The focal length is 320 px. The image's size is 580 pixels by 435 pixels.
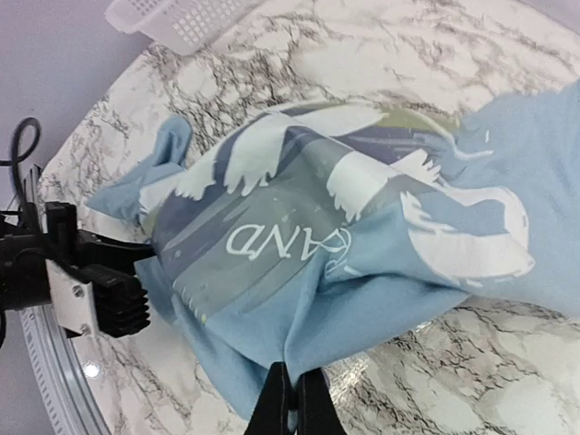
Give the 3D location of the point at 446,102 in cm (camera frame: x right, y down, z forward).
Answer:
(14.5, -10.5, 25.6)

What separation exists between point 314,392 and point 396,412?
0.544ft

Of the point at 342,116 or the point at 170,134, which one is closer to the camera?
the point at 342,116

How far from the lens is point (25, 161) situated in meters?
0.514

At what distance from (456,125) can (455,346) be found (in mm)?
181

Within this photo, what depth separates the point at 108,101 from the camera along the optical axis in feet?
1.541

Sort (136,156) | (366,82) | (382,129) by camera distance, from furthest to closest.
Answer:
(136,156) → (366,82) → (382,129)

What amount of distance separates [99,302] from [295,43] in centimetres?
34.4

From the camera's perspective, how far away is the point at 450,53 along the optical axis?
0.887 feet

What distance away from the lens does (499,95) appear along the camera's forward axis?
0.782 feet

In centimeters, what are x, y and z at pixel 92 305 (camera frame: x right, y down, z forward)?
(-11.6, 5.2, 15.8)

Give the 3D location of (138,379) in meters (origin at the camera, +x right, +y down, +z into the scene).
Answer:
(-0.153, 0.165, 0.270)

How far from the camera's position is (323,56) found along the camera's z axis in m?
0.324

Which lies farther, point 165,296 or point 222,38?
point 222,38

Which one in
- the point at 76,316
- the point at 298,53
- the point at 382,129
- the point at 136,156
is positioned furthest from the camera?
the point at 136,156

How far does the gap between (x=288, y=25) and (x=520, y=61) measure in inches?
11.29

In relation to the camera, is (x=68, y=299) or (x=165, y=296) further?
(x=165, y=296)

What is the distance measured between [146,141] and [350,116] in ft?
0.882

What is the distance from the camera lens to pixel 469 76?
0.839 feet

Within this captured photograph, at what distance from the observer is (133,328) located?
0.163 meters

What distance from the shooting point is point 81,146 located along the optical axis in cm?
45.5

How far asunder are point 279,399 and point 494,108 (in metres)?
0.282

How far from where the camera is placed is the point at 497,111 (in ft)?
0.745
